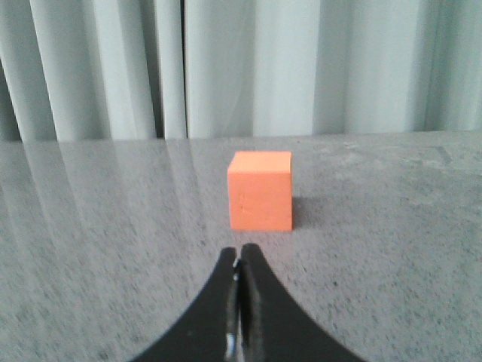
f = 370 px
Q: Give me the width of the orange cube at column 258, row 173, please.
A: Somewhere near 59mm.
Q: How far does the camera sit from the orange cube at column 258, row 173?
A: The orange cube at column 258, row 173 sits about 343mm away.
